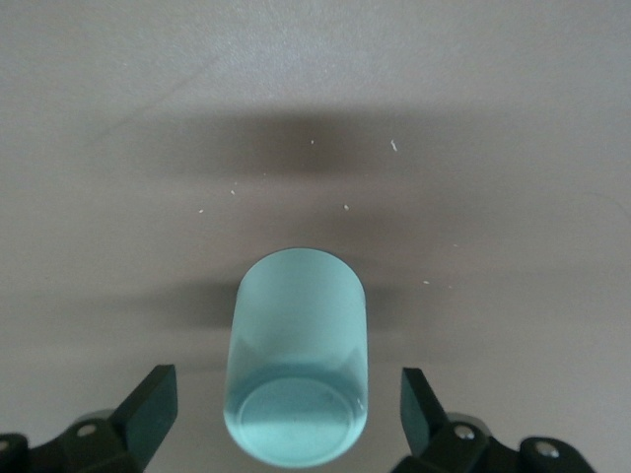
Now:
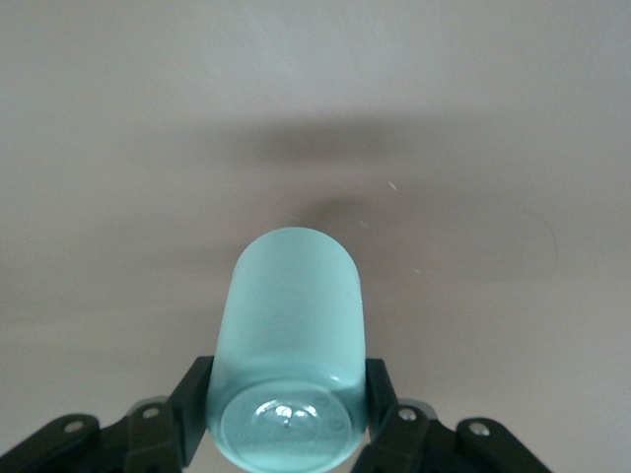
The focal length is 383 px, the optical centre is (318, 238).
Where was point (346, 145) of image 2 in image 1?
[319, 73]
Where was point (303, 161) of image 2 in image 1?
[247, 98]
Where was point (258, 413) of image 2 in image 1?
moved
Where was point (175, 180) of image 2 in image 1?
[38, 124]
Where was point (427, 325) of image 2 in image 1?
[435, 362]
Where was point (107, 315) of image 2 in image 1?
out of view
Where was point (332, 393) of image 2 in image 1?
moved
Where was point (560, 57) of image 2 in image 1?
out of view
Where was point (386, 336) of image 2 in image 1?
[375, 376]
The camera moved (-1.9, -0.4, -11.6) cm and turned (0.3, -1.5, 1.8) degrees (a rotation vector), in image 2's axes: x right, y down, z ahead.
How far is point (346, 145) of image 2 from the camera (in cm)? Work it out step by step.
Match in image 1: (319, 73)
Lens distortion: small
Corrected for the turn = (319, 73) rotated by (-0.3, 1.5, -1.8) degrees = (324, 75)
Disparity in y = 75 - 145 = -70 px
Pixels from centre = 75 - 238 = -163 px
Depth = (focal length * move down - pixels from centre * move ahead) / disparity = (383 * (-0.4) - (-163) * (-11.6)) / (-70) = (-153.2 - 1890.8) / (-70) = -2044 / (-70) = 29.2 cm
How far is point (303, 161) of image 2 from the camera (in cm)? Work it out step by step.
Match in image 1: (247, 98)
Lens distortion: small
Corrected for the turn = (247, 98) rotated by (-0.3, 1.5, -1.8) degrees = (253, 103)
Disparity in y = 103 - 161 = -58 px
Pixels from centre = 103 - 238 = -135 px
Depth = (focal length * move down - pixels from centre * move ahead) / disparity = (383 * (-0.4) - (-135) * (-11.6)) / (-58) = (-153.2 - 1566) / (-58) = -1719.2 / (-58) = 29.6 cm
